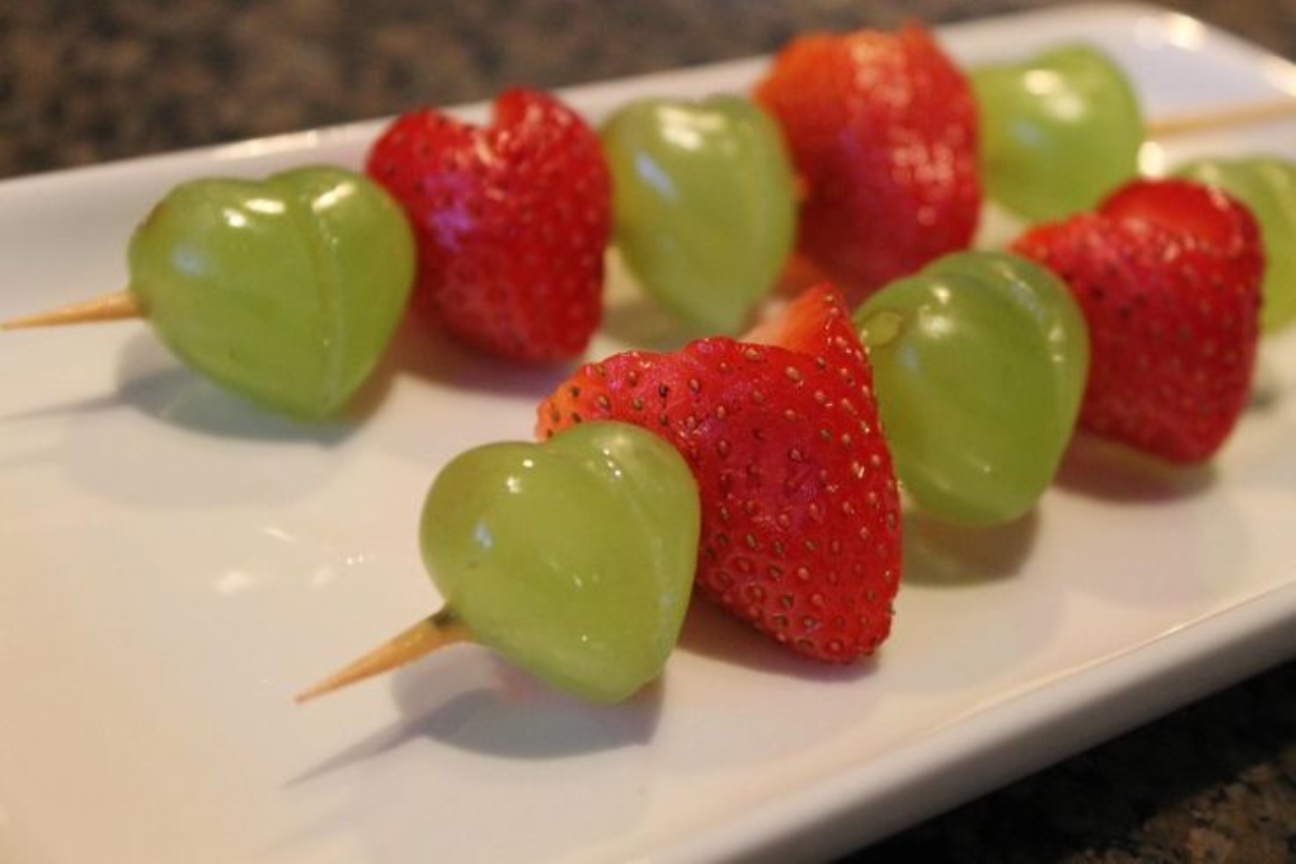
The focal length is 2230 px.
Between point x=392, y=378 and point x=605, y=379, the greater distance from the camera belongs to point x=392, y=378.
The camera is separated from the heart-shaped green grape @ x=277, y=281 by 204 mm.
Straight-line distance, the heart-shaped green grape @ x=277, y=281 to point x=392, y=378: 24 mm.
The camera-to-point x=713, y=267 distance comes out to 231 mm.
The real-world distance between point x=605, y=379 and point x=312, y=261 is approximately 33 mm.
